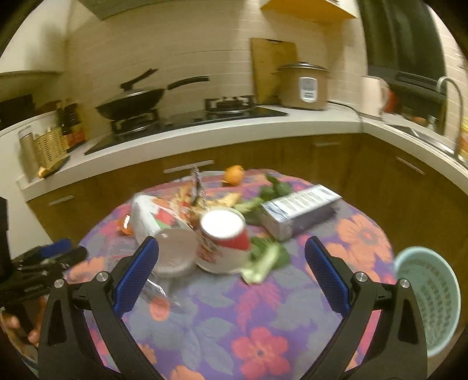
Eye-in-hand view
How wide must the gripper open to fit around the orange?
about 4.8 cm
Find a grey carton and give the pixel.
column 301, row 210
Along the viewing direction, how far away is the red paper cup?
about 19.3 cm
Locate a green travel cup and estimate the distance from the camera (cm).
not in view
